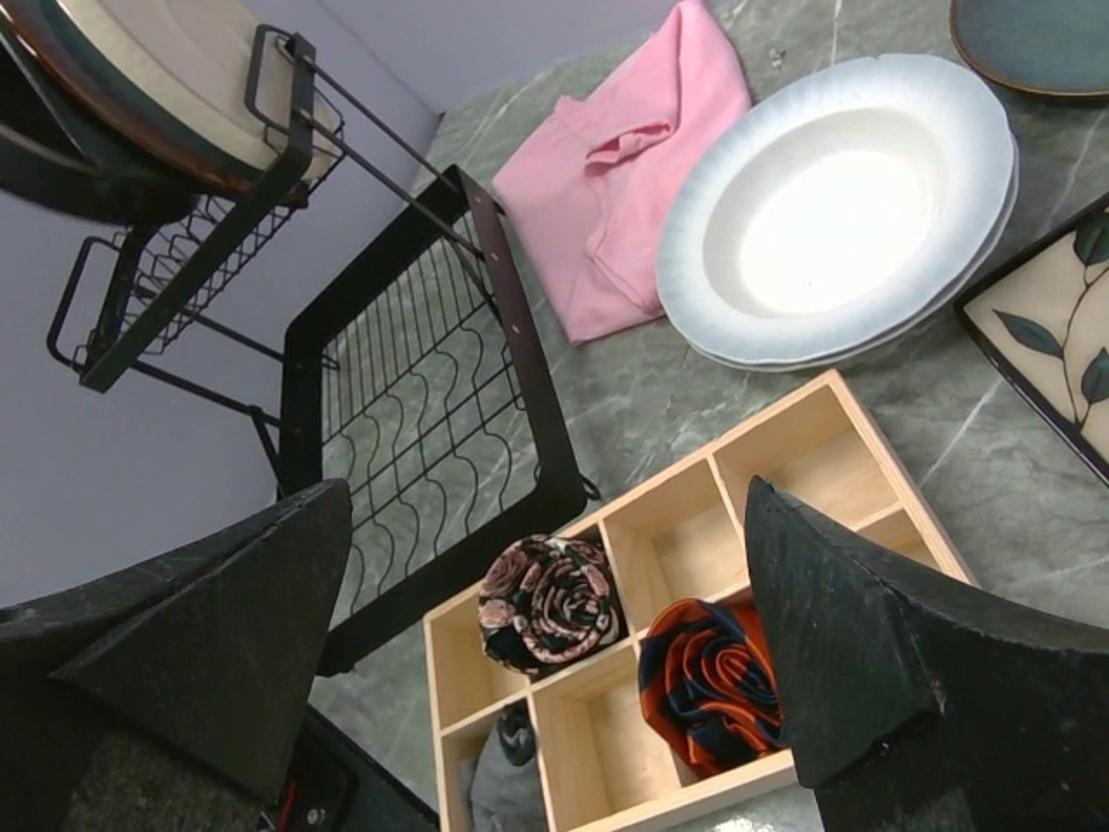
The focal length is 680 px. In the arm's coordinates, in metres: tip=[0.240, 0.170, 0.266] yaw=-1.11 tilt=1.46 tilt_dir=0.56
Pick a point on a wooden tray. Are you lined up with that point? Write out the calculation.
Wooden tray: pixel (671, 536)
Going straight down, the gripper lands at: (881, 663)
Error right in the picture ≈ -0.113 m
Error up in the picture ≈ 0.093 m
Picture right, in the arm's axes = (cos(yaw), sin(yaw)) = (cos(-1.11), sin(-1.11)) = (0.445, -0.896)
Picture up, in the arm's axes = (-sin(yaw), cos(yaw)) = (0.896, 0.445)
Move = error right × picture right + error up × picture up = -0.113 × (0.445, -0.896) + 0.093 × (0.896, 0.445) = (0.033, 0.143) m
Goal = tip + move = (0.240, 0.170) + (0.033, 0.143) = (0.273, 0.313) m
Distance to move = √(0.033² + 0.143²) = 0.147 m
Lined up (within 0.02 m)? 0.147 ≥ 0.02, so no
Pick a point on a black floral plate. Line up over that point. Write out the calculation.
Black floral plate: pixel (1037, 312)
Going straight down, the gripper lands at: (881, 663)
Error right in the picture ≈ 0.105 m
Error up in the picture ≈ 0.155 m
Picture right, in the arm's axes = (cos(yaw), sin(yaw)) = (cos(-1.11), sin(-1.11)) = (0.445, -0.896)
Picture up, in the arm's axes = (-sin(yaw), cos(yaw)) = (0.896, 0.445)
Move = error right × picture right + error up × picture up = 0.105 × (0.445, -0.896) + 0.155 × (0.896, 0.445) = (0.186, -0.025) m
Goal = tip + move = (0.240, 0.170) + (0.186, -0.025) = (0.426, 0.145) m
Distance to move = √(0.186² + (-0.025)²) = 0.188 m
Already lined up (within 0.02 m)? 0.188 ≥ 0.02, so no
